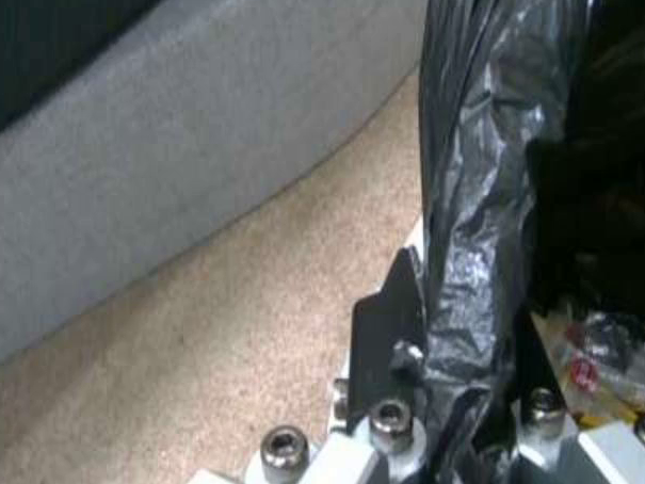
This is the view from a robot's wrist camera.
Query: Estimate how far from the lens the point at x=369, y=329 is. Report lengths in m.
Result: ~0.121 meters
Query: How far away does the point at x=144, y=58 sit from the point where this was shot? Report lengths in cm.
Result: ~38.5 centimeters
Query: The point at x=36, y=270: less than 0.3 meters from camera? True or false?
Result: False
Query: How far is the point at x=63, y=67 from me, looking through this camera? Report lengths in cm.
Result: ~36.3 centimeters
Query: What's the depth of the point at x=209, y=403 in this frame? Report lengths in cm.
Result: ~46.2 centimeters
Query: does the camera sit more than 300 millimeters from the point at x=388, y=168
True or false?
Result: True
